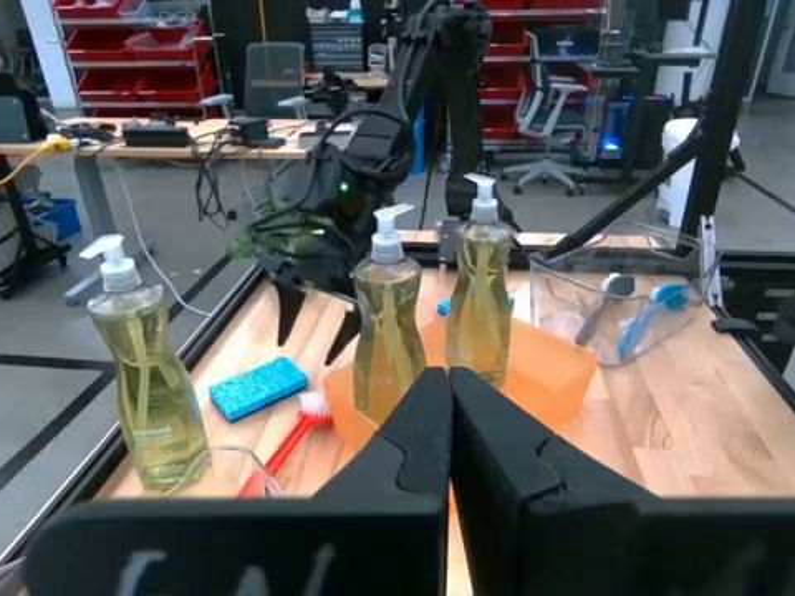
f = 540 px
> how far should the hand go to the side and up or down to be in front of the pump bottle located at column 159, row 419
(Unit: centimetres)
23.1 left, 21.0 down
